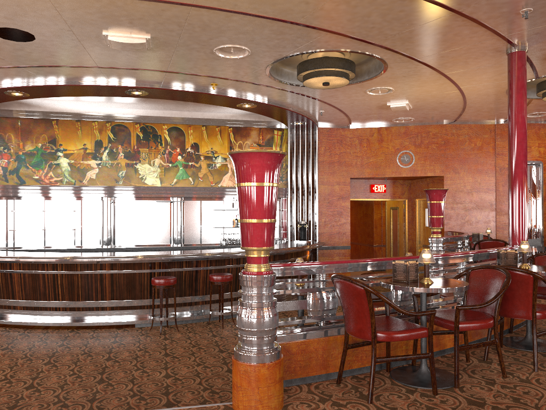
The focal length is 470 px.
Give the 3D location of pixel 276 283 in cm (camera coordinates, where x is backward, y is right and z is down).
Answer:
(-341, 2, 52)

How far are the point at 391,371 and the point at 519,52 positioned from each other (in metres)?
4.15

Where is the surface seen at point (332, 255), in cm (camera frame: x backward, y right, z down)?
(-1049, 132, 97)

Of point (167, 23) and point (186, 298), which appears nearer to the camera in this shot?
point (167, 23)

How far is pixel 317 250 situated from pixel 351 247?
4.87 metres

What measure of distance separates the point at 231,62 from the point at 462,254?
3.72 meters

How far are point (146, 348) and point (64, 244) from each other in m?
4.86

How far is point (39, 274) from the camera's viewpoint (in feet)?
22.6

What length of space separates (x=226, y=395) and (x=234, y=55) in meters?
3.98

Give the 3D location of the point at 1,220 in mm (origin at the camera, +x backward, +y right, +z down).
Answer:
(-9399, -5390, 182)

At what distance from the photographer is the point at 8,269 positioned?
699 centimetres

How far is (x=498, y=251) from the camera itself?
471cm

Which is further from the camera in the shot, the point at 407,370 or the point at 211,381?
the point at 211,381

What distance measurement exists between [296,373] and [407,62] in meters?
4.43

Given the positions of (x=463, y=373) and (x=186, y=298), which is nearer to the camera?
(x=463, y=373)

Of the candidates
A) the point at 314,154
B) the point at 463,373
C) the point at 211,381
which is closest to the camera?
the point at 463,373

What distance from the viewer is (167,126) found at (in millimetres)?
9958

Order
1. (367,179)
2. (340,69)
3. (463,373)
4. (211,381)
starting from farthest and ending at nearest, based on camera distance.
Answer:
(367,179), (340,69), (211,381), (463,373)

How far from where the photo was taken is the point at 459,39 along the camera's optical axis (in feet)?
17.6

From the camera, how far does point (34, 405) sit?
404 centimetres

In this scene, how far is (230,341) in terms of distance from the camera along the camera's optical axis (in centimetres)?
607

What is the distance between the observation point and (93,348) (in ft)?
19.0

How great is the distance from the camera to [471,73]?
665 centimetres
